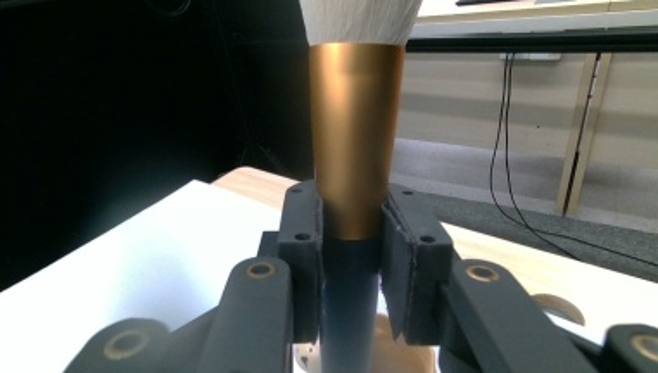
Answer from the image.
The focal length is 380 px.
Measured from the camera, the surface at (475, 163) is 1.63 m away.
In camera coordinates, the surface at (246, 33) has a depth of 1.30 m.
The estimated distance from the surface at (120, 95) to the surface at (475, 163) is 1.38 m.
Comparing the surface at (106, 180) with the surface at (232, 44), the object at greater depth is the surface at (232, 44).
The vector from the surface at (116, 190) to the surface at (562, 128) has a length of 1.50 m.
